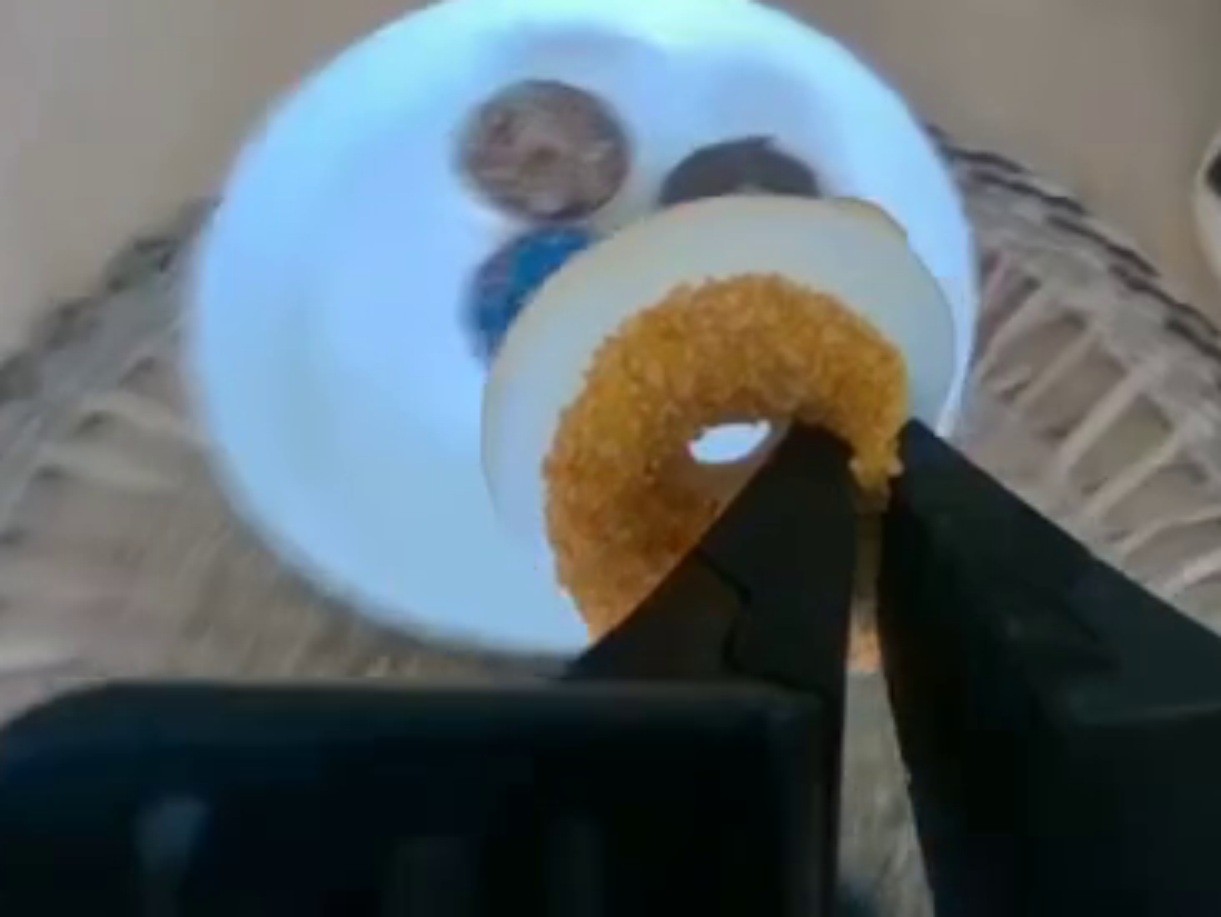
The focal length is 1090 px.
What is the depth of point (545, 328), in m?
0.11
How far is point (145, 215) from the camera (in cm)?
31.0
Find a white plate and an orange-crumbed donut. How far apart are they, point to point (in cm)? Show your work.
White plate: pixel (335, 368), depth ≈ 27.9 cm
Orange-crumbed donut: pixel (742, 351), depth ≈ 10.5 cm
Gap in the image plane ≈ 10.6 cm
Depth gap = 27.9 - 10.5 = 17.4 cm
Distance = √(gap in the image plane² + depth gap²) = √(10.6² + 17.4²) = 20.4 cm
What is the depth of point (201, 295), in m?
0.27
